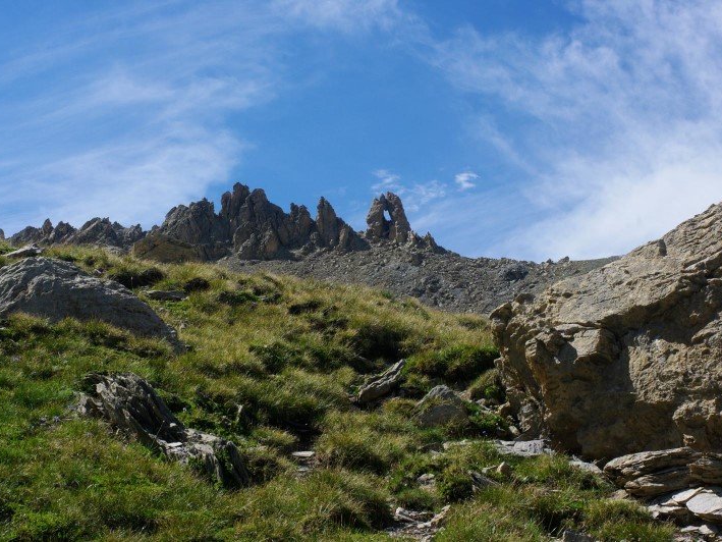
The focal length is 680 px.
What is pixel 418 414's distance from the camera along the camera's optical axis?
12.8 m

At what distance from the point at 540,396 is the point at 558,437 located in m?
0.88

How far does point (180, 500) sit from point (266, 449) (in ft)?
8.71

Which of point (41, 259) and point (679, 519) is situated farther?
point (41, 259)

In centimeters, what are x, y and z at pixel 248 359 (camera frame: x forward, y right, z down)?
(1432, -237, 187)

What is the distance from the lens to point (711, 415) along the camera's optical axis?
9.35 m

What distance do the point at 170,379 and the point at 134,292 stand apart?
8160 millimetres

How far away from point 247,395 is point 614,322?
260 inches

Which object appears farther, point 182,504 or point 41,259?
point 41,259

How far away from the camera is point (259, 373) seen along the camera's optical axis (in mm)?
14169

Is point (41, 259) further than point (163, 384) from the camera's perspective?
Yes

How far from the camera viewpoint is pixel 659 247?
1153 centimetres

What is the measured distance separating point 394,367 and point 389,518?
7.11 m

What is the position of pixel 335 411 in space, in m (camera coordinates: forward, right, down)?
(12.91, -0.49, 2.68)

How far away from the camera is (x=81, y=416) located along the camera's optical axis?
9.62 meters

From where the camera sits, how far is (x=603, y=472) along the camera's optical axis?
9.83 meters

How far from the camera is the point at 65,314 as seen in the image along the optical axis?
14.4 meters

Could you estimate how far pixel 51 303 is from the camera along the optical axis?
47.5ft

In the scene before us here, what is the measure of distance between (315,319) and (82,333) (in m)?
6.90

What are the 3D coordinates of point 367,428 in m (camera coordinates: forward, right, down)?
(11.70, 0.11, 2.73)

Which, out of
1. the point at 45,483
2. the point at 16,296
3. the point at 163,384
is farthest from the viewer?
the point at 16,296

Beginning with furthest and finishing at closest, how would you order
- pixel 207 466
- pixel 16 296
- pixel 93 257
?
1. pixel 93 257
2. pixel 16 296
3. pixel 207 466

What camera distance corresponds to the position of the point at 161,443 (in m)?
9.19
